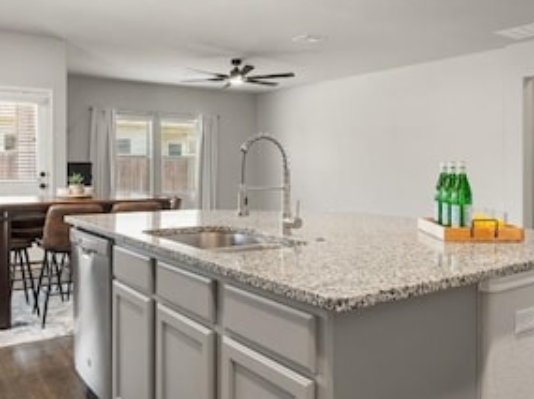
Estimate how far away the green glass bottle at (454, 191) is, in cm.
198.8
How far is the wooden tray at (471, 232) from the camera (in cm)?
191.7
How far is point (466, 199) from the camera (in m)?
1.982
